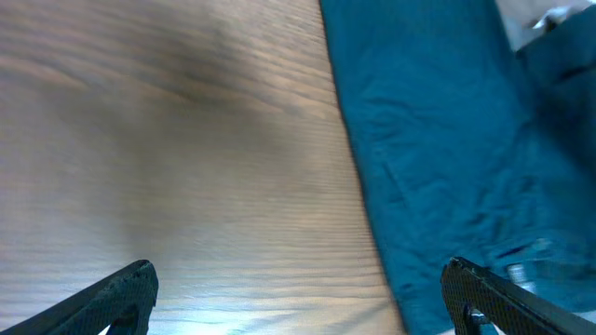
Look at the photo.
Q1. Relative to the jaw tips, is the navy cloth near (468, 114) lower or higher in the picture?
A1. The navy cloth near (468, 114) is higher in the picture.

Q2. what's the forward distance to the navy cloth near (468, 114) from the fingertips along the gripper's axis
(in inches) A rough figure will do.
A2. The along-axis distance from the fingertips to the navy cloth near (468, 114) works out to 12 inches.

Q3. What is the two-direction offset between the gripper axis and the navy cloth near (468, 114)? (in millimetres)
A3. The sideways and vertical offset from the gripper's axis to the navy cloth near (468, 114) is 221 millimetres right and 38 millimetres down.

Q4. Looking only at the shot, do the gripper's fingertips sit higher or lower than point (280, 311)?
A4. The gripper's fingertips are higher in the shot.

